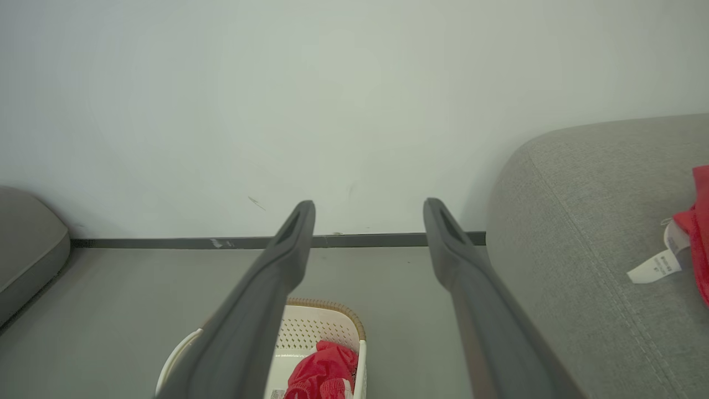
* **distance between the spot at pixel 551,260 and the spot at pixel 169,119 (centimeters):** 72
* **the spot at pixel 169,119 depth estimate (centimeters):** 59
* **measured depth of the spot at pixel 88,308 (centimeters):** 74
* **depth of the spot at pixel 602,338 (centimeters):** 21
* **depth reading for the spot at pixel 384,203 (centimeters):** 63
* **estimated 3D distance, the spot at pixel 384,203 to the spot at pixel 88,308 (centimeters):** 89
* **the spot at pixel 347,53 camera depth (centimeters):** 45
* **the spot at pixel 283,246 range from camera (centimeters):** 8
